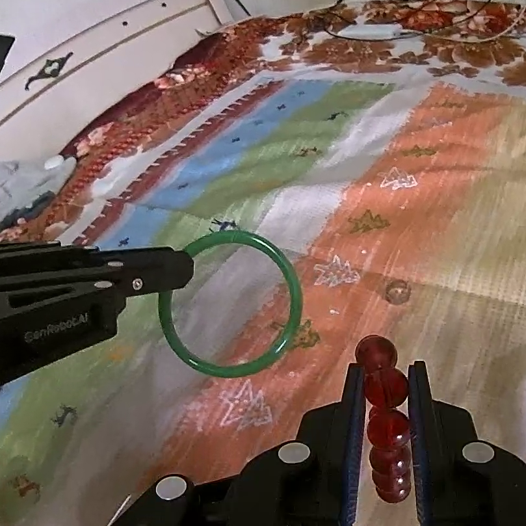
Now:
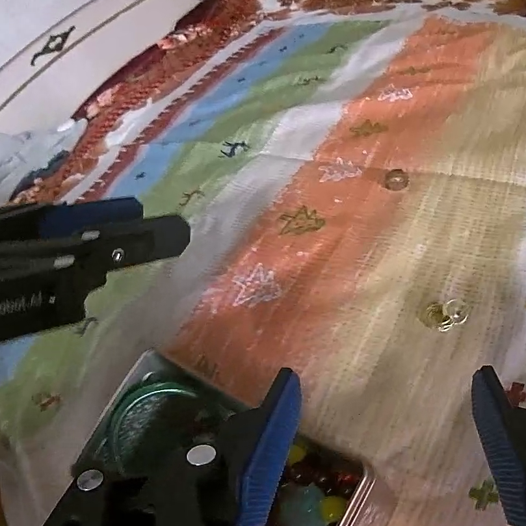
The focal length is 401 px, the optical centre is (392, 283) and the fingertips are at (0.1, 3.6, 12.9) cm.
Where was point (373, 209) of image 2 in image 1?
[371, 327]
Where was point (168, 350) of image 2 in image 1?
[150, 465]
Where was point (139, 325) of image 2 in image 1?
[118, 431]
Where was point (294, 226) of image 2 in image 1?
[285, 339]
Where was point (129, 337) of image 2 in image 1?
[108, 443]
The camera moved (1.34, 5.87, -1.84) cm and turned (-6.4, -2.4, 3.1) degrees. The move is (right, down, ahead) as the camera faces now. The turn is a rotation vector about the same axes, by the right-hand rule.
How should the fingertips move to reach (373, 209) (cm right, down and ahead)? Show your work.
Match in image 1: (371, 327)
Lens distortion: small
Without the rotation = (371, 327) rotated by (6.4, 2.4, -3.1) degrees = (389, 283)
Shift in y = 283 - 209 = 74 px
Pixels from centre = 283 - 283 = 0 px
Depth = (focal length × move down - pixels from centre × move ahead) / shift = (401 × 5.87 - 0 × (-1.84)) / 74 = (2353.87 - 0) / 74 = 2353.87 / 74 = 31.8 cm
Right of the camera = (x - centre x) × depth / focal length = (373 - 392) × 31.8 / 401 = -1.5 cm
Down from the camera = (y - centre y) × depth / focal length = (209 - 283) × 31.8 / 401 = -5.9 cm
From the fingertips = (right, down, depth) - fingertips = (-1.5, -5.9, 31.8) - (0.1, 3.6, 12.9) = (-1.6, -9.5, 18.9) cm
Would closing now pinch that exact spot? no
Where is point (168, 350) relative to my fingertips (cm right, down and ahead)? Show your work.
Match in image 1: (150, 465)
Lens distortion: too large to triangulate
Depth by eye ≈ 25.3 cm
Right of the camera ≈ -16.1 cm
Down from the camera ≈ 4.8 cm
From the fingertips = (right, down, depth) - fingertips = (-16.1, 4.8, 25.3) - (0.1, 3.6, 12.9) = (-16.2, 1.2, 12.4) cm
Would closing now pinch that exact spot? no
